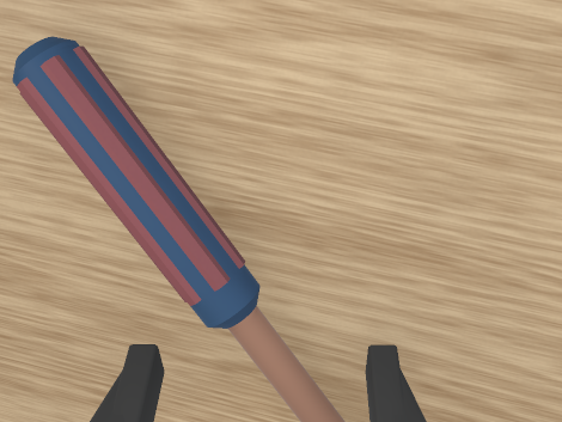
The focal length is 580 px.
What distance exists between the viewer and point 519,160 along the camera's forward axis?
12.1 cm

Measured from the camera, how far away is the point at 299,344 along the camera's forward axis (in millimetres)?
149

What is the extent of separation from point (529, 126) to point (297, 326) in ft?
0.237

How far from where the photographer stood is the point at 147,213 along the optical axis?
12.6 cm

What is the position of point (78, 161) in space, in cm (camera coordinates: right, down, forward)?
(-4.3, -1.0, 12.5)

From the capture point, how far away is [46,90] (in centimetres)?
12.1

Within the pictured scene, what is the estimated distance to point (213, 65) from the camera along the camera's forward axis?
12.8 centimetres

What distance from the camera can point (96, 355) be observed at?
0.537 feet

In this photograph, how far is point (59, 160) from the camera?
0.145 m

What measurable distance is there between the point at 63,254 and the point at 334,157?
0.249 feet

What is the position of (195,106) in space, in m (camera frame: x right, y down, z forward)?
(-0.019, -0.023, 0.133)

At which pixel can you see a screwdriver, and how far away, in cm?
(176,232), 12.6 cm

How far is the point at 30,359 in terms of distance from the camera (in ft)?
0.555
